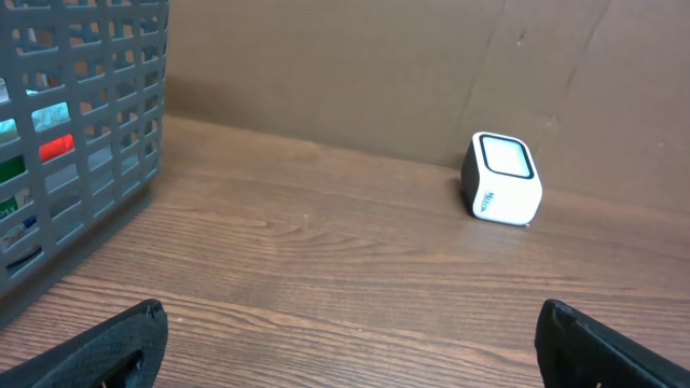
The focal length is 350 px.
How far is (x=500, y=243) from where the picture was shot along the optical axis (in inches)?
17.63

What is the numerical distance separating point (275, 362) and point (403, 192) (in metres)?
0.323

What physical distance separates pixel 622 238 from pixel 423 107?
36.0 cm

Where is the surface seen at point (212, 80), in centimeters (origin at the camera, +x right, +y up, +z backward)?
(-23.2, 20.0, -60.7)

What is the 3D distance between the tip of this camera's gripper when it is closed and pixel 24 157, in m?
0.230

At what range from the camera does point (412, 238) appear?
0.423 meters

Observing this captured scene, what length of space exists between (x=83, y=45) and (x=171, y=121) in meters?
0.393

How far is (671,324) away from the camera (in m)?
0.371

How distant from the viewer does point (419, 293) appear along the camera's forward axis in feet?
1.135

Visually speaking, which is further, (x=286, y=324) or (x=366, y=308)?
(x=366, y=308)

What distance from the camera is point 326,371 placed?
0.259 m

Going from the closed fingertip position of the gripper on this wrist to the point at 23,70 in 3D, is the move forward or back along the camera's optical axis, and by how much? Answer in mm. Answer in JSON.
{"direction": "forward", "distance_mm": 97}

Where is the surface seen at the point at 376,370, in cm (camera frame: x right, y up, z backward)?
(2.3, -13.4, -26.7)

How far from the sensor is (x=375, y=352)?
11.02 inches

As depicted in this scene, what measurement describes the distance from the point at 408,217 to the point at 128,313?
0.403 metres

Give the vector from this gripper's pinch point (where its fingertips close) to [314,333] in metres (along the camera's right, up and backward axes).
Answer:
(-0.025, -0.079, -0.190)

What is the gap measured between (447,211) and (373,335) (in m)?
0.251

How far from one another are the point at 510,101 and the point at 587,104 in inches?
4.82

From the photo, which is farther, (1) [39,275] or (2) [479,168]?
(2) [479,168]

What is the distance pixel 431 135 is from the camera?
0.612 meters

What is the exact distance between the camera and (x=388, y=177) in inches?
21.83

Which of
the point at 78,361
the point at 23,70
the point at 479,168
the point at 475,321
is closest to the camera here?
the point at 78,361

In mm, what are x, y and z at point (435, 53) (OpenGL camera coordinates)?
(139, 223, -547)

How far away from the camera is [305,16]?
0.542 meters

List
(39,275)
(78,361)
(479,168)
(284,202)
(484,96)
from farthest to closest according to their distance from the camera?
1. (484,96)
2. (479,168)
3. (284,202)
4. (39,275)
5. (78,361)

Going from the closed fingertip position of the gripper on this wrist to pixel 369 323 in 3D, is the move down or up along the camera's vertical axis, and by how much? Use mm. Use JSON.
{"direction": "down", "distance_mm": 78}

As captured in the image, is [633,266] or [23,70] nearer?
[23,70]
